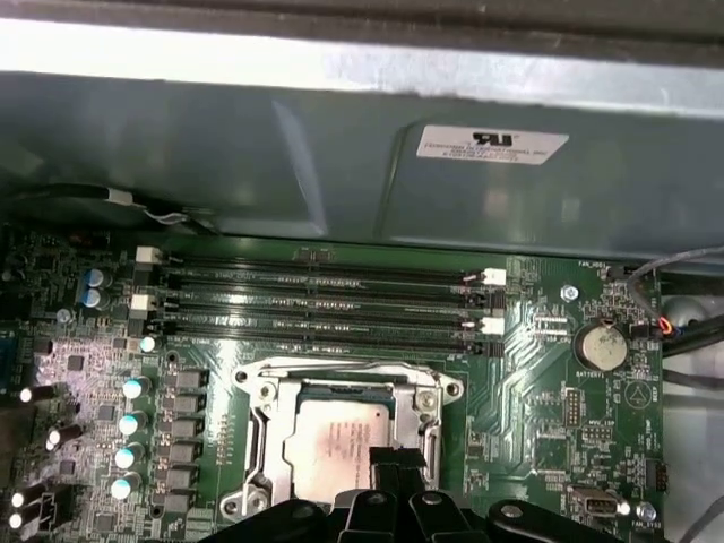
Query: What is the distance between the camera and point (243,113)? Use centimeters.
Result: Point (243,113) sits about 9.6 cm away.
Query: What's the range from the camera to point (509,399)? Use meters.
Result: Point (509,399) sits about 0.200 m away.
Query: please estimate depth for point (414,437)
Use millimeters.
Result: Point (414,437) sits about 191 mm away.
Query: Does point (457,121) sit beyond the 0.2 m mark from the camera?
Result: No.
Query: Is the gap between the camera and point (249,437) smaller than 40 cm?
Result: Yes.
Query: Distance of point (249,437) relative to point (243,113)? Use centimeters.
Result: Around 14.4 cm, point to point.
